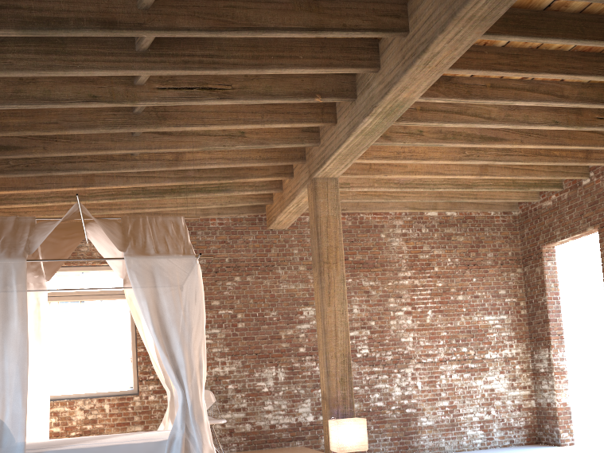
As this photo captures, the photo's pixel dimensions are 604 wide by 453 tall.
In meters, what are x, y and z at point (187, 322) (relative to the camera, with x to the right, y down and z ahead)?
(-1.02, 0.86, 6.23)

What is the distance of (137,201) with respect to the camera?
926 centimetres

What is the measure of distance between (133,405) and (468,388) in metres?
4.99

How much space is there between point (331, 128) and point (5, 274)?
3.33 m

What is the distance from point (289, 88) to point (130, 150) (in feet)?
5.83

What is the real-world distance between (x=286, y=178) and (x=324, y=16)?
3.61 meters

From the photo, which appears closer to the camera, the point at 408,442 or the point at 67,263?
the point at 67,263

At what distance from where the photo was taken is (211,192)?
8926mm

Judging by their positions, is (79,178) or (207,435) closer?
(207,435)

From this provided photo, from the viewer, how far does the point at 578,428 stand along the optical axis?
16.5 metres

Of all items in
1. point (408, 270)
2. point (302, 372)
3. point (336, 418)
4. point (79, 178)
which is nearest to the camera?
point (336, 418)

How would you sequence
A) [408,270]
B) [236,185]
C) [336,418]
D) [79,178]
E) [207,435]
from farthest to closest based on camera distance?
[408,270] > [236,185] > [79,178] > [336,418] > [207,435]

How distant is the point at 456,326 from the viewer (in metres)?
10.7

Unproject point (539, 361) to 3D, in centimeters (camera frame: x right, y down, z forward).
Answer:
(367, 207, 1064)

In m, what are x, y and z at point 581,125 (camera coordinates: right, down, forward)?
(2.96, -1.06, 7.68)

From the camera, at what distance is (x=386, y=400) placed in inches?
399

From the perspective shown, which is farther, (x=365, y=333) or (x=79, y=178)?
(x=365, y=333)

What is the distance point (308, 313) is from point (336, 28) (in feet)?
18.5

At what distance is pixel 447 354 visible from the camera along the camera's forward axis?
34.6ft

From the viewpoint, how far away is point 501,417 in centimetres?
1054

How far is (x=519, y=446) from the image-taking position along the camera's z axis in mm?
10479

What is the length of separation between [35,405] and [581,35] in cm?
630

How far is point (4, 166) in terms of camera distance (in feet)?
23.7
